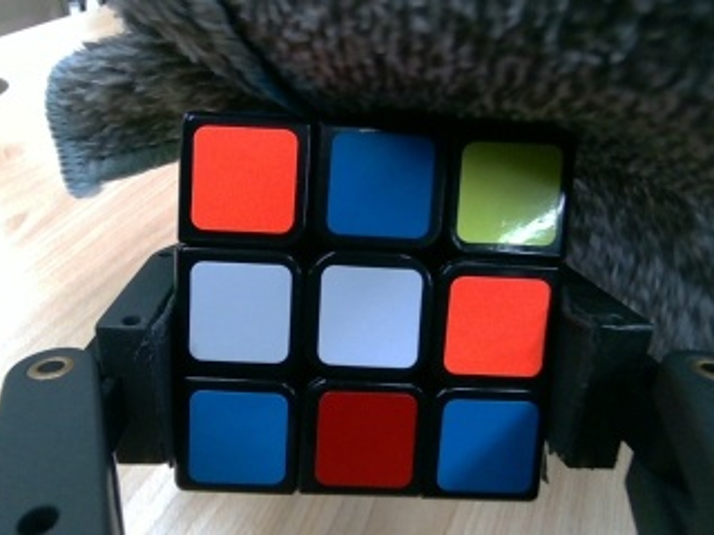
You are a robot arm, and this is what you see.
Width across the multicoloured puzzle cube, please. Reply in plain English. -> From the image, the width of the multicoloured puzzle cube is estimated at 6.2 centimeters.
Give me the depth of the grey fuzzy cloth. Reply in plain English. -> The grey fuzzy cloth is at a depth of 6.9 centimeters.
